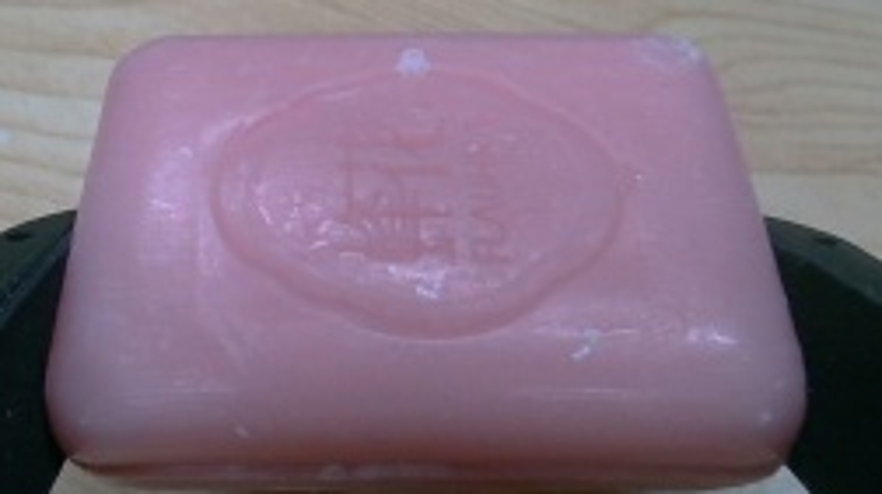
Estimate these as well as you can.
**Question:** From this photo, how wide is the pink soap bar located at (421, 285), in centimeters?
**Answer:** 5.1

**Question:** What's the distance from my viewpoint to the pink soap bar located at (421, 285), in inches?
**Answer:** 3.0

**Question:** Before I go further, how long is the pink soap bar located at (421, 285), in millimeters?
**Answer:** 73

